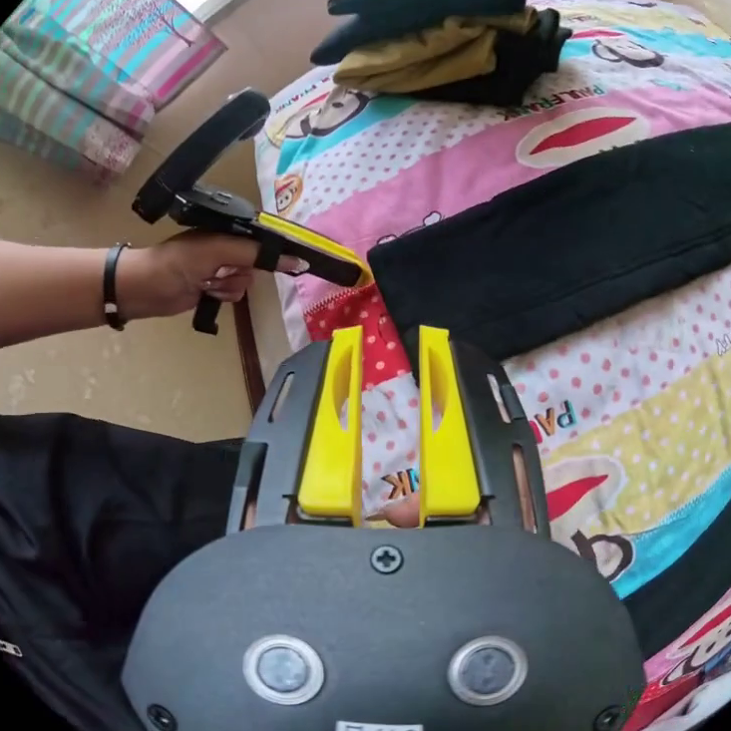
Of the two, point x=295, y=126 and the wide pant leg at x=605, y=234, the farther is point x=295, y=126.
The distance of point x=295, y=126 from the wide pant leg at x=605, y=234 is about 55.0 cm.
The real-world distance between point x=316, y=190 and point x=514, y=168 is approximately 28.4 cm.
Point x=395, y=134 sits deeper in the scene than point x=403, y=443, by 5.8 cm.
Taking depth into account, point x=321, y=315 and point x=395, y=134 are 30.6 cm apart.
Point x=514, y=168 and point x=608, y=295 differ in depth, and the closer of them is point x=608, y=295.
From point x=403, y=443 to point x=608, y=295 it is 25.7 cm.
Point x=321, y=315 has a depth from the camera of 35.3 cm.
